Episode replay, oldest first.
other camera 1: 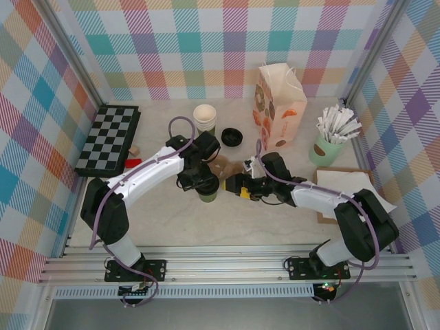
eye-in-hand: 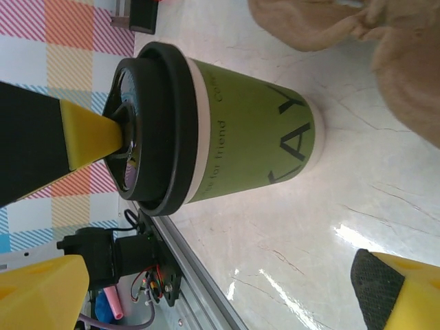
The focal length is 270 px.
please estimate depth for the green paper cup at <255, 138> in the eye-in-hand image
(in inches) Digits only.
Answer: 5.2
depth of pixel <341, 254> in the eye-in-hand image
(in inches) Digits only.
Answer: 6.6
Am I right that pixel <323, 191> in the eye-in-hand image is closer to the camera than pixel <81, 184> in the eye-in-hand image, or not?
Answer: yep
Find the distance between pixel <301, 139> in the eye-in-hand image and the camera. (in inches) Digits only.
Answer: 6.1
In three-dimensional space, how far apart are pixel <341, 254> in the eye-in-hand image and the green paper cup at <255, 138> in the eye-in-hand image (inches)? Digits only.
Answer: 3.8
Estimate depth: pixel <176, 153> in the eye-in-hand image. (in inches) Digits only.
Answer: 4.3
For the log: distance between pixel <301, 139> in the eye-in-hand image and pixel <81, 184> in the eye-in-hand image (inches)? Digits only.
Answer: 25.7
